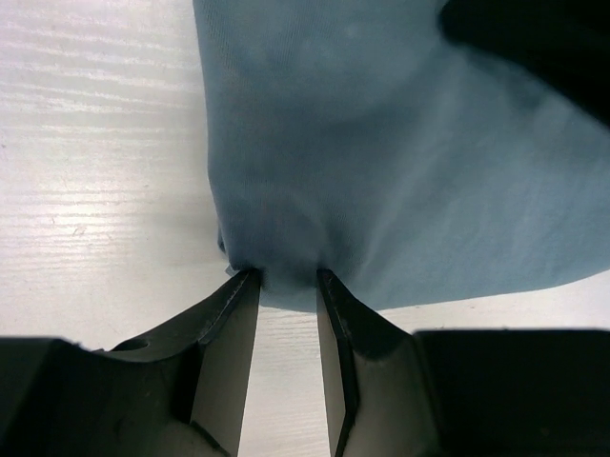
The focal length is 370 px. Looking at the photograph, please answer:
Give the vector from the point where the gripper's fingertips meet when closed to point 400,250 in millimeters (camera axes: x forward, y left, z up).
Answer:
(12, -49, 10)

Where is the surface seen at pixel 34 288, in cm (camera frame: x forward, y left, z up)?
(14.3, 10.3, -2.1)

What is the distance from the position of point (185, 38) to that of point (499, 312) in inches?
8.19

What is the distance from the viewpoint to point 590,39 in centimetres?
9.5

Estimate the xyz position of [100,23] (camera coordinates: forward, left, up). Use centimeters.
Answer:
(11.0, 6.0, 6.3)

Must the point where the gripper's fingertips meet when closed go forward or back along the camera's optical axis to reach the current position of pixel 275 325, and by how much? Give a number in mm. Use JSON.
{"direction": "forward", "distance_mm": 29}

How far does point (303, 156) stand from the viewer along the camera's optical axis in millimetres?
133

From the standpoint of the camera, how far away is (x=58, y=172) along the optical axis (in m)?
0.13

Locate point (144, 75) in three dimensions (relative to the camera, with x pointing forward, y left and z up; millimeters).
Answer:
(119, 50, 51)

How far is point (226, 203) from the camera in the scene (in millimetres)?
135

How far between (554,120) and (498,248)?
5.8cm

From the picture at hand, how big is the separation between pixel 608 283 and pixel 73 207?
28.5 cm

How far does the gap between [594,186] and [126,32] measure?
0.20 m

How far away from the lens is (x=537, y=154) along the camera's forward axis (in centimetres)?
15.1

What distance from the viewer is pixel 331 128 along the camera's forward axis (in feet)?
0.43

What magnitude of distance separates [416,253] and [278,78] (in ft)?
0.31

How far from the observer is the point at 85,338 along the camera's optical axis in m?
0.16

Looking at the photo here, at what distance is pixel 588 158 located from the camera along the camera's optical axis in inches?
6.16

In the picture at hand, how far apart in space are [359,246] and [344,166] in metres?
0.04

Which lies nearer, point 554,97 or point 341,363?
point 341,363

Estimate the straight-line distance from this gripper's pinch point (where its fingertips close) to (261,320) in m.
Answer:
0.04

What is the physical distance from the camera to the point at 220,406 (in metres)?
0.09

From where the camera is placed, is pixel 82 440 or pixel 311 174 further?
pixel 311 174

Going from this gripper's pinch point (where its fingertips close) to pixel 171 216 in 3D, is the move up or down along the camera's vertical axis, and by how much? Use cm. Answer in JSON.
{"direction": "up", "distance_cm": 2.4}

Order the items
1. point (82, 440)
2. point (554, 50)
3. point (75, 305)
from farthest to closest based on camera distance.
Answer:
1. point (75, 305)
2. point (554, 50)
3. point (82, 440)

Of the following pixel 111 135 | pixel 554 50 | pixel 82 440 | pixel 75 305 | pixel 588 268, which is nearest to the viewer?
pixel 82 440

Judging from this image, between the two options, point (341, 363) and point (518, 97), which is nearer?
point (341, 363)
